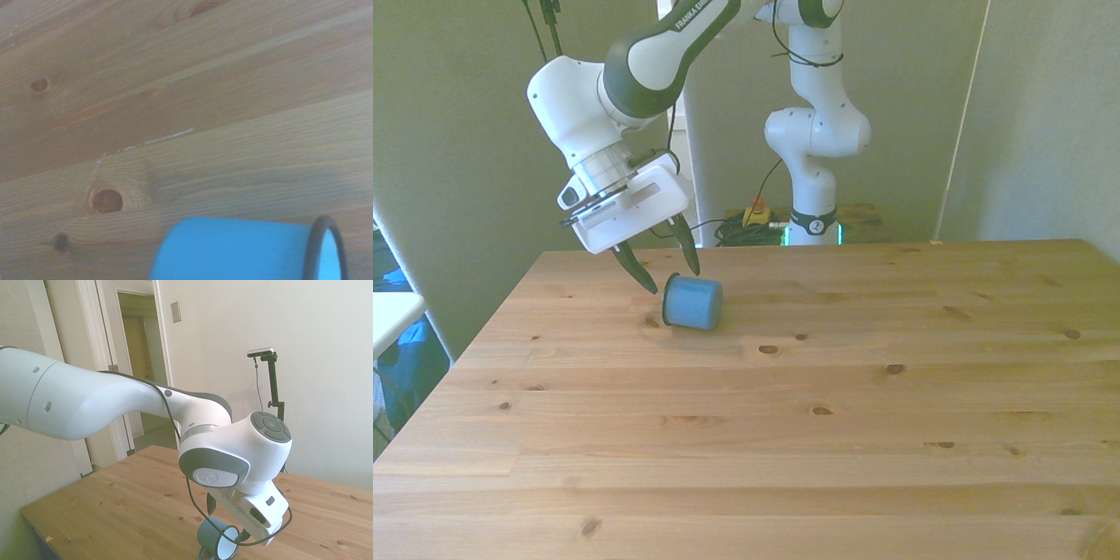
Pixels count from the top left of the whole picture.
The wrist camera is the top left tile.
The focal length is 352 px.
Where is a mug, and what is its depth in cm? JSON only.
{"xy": [245, 249], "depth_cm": 15.7}
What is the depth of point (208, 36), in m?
0.269
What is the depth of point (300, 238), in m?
0.153
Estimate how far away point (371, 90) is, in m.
0.212
